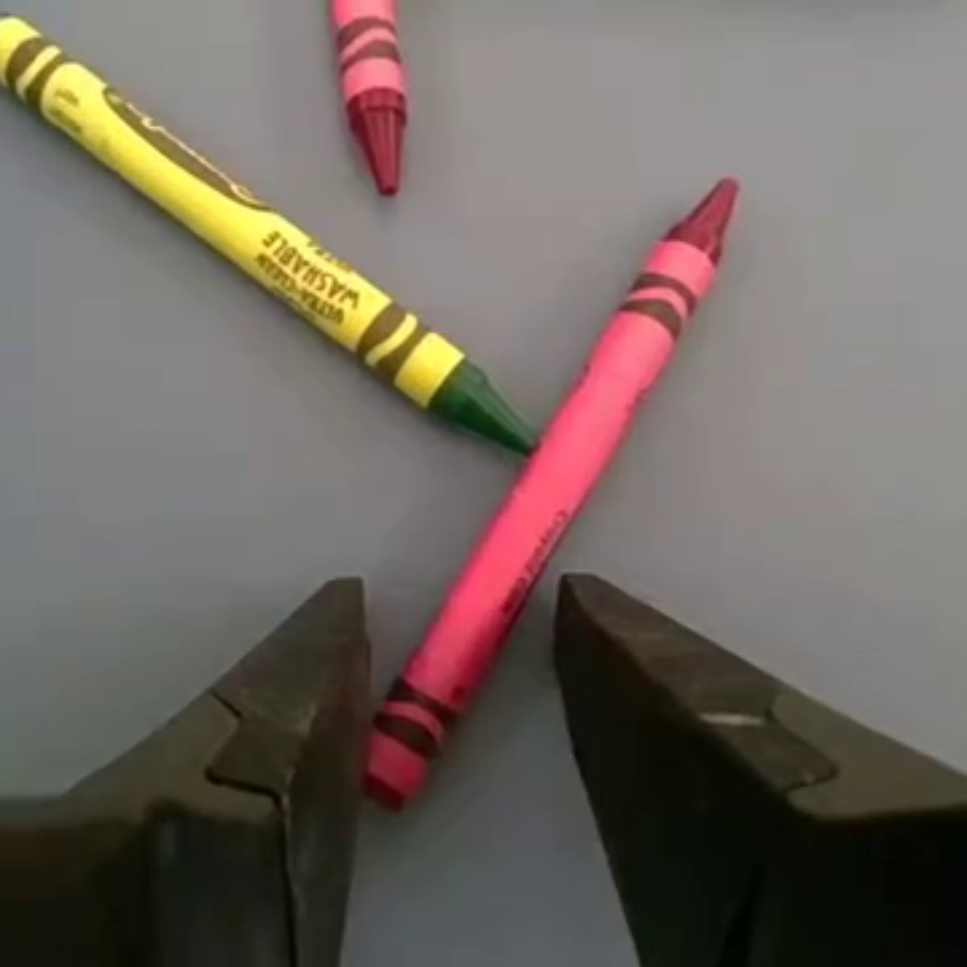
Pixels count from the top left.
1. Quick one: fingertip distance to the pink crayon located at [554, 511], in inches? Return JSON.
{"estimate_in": 0.7}
